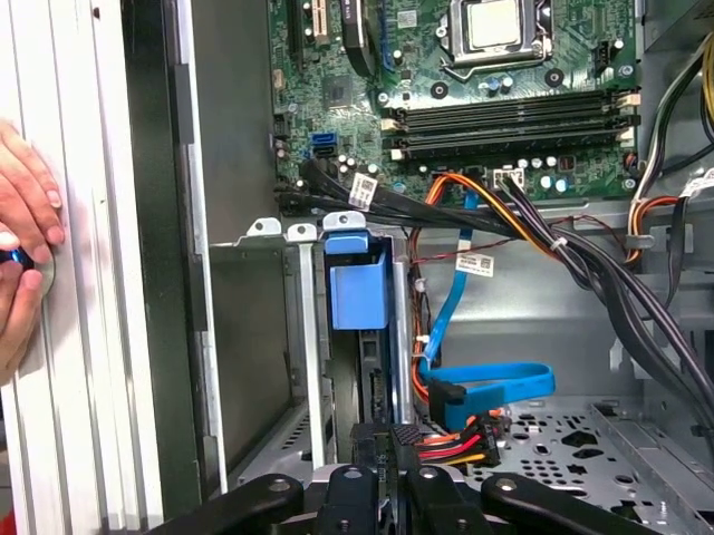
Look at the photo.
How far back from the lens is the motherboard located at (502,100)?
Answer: 11.5 in
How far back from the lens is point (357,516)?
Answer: 3.6 in
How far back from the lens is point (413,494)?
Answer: 4.1 in
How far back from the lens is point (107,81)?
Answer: 14.7 in
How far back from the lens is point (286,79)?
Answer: 12.7 in
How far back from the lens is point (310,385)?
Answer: 7.5 in
